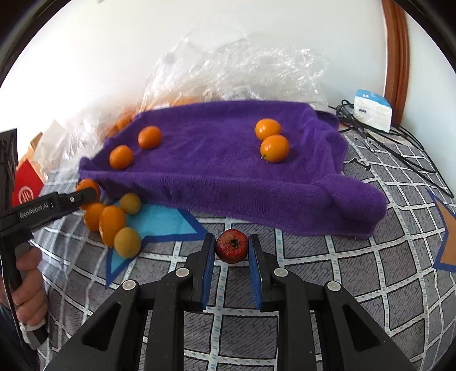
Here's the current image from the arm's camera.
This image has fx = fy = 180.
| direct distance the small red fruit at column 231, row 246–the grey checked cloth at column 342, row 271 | 87 millimetres |
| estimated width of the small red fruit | 20 millimetres |
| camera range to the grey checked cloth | 104 millimetres |
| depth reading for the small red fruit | 106 millimetres |
